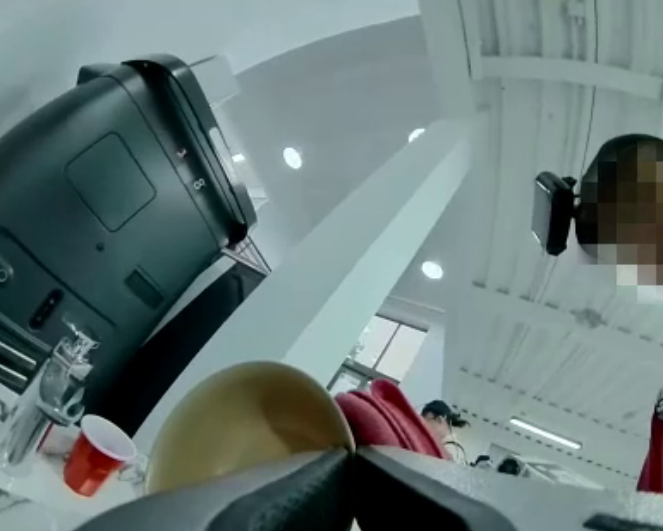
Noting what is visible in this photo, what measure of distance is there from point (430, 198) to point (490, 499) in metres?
0.985

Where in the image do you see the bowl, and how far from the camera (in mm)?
(244, 420), 120 mm

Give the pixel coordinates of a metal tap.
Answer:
[50, 387]

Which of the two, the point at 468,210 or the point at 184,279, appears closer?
the point at 184,279

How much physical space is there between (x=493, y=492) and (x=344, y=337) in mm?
606

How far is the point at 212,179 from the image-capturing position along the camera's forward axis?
57.5cm

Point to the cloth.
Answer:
(387,413)

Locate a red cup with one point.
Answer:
(98, 449)

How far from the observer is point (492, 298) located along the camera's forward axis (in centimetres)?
230.0

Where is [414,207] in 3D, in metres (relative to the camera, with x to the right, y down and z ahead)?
(0.268, -0.196, 0.833)

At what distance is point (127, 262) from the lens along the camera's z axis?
1.532 ft

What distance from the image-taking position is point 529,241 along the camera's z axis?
176.6 cm

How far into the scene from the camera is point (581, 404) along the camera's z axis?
87.36 inches

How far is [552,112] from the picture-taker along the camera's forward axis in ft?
3.884

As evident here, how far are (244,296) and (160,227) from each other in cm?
40.0

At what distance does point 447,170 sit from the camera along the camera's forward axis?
1032mm

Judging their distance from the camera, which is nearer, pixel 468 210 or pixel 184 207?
pixel 184 207

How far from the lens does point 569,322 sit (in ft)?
5.929

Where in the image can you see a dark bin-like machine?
(76, 225)

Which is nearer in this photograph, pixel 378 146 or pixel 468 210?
pixel 468 210

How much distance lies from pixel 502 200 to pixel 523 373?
2.405m

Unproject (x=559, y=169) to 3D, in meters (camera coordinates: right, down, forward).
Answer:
(1.438, -0.696, 1.343)
